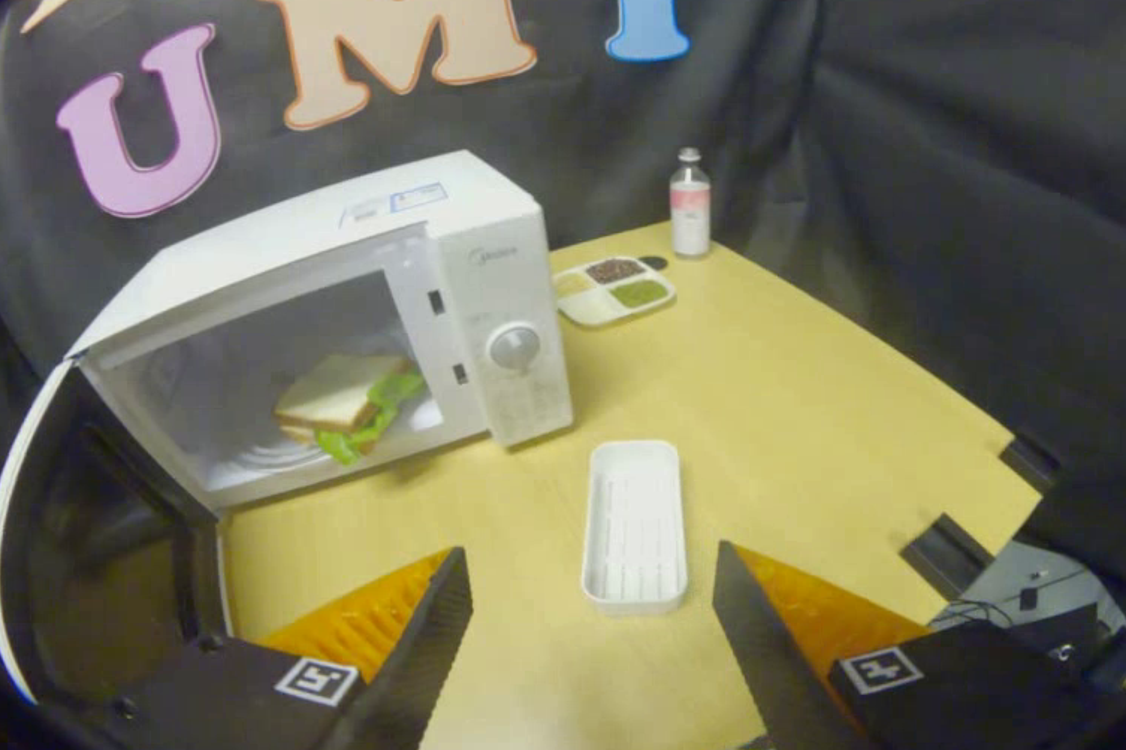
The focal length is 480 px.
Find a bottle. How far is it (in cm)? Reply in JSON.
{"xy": [690, 205], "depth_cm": 65.7}
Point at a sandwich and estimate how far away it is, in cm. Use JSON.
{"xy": [343, 401], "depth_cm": 39.9}
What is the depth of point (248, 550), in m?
0.358
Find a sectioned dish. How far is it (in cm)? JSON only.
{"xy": [612, 287], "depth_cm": 65.6}
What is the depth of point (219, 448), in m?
0.400
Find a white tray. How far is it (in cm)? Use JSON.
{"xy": [636, 523], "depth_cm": 36.5}
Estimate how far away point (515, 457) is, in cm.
44.8
